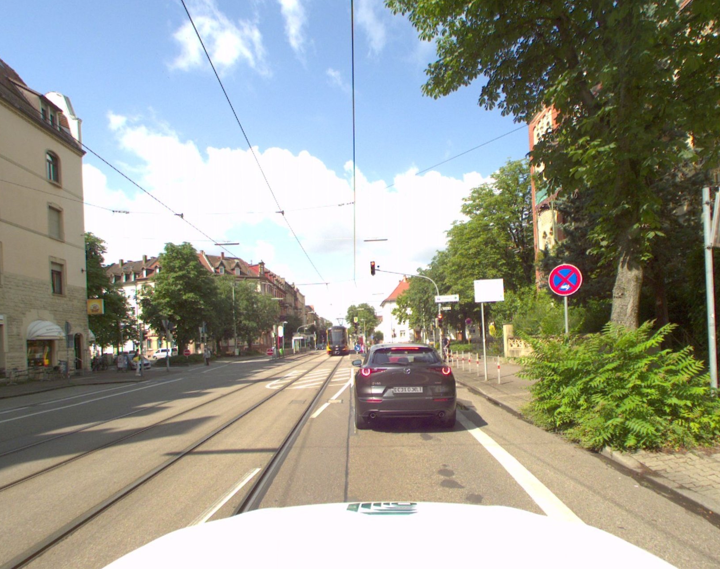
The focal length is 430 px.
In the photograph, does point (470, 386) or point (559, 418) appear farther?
point (470, 386)

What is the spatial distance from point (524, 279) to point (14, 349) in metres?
34.0

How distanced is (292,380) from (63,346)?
18291mm

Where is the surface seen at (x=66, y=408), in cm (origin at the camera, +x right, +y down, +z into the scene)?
(-897, 381, 1318)

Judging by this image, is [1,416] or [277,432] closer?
[277,432]

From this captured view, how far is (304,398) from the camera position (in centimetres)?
1166

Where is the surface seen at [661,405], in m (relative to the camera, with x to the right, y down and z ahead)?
(4.12, 1.63, 5.56)

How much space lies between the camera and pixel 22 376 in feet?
74.3

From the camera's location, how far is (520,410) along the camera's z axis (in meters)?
8.74

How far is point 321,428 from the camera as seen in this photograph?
7.47 m

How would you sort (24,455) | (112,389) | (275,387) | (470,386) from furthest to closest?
1. (112,389)
2. (275,387)
3. (470,386)
4. (24,455)

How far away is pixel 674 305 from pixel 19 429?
18357mm

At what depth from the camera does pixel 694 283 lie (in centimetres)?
880

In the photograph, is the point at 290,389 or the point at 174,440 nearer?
the point at 174,440

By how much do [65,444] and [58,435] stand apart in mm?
1207

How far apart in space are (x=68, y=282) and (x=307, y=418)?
1069 inches

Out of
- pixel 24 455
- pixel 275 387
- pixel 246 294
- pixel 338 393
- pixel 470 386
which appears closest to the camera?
pixel 24 455

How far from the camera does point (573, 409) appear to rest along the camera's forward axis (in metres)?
6.58

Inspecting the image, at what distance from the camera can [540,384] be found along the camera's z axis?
7.75m

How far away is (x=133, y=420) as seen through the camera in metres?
9.34

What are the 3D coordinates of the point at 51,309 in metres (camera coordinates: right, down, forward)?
(-18.62, 1.62, 26.84)

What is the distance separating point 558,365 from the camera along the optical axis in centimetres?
676

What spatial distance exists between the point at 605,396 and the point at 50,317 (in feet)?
99.9
